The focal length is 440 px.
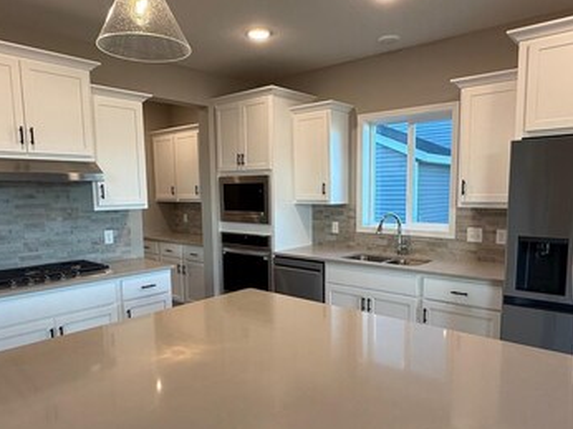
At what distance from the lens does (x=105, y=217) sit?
3.65 m

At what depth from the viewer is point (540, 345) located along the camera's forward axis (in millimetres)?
2475

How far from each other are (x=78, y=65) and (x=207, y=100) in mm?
1471

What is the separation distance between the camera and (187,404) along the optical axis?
1115 mm

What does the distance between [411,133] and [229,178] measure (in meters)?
1.79

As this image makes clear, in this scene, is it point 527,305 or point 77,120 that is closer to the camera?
point 527,305

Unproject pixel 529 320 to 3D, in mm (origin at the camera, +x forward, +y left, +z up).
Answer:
(2517, -1456, -638)

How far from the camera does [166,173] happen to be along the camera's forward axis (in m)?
5.79

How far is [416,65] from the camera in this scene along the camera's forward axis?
373 cm

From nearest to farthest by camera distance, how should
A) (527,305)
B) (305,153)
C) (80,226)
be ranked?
(527,305) < (80,226) < (305,153)

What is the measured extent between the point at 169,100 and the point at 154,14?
2.71 metres

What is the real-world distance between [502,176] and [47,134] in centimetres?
307

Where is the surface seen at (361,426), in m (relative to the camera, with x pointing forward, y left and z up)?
(0.98, -0.18, -0.49)

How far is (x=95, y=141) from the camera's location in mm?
3276

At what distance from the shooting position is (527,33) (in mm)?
2573

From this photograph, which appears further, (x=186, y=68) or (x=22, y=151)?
(x=186, y=68)

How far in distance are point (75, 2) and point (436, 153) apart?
2.87 metres

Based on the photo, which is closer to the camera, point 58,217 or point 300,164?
point 58,217

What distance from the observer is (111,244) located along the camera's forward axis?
371 centimetres

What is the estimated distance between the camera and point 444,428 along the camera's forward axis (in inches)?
37.7

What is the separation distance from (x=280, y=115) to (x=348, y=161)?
0.77 m

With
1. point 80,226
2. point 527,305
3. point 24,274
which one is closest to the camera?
point 527,305

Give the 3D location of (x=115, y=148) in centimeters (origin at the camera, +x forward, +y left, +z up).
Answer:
(345, 129, 49)
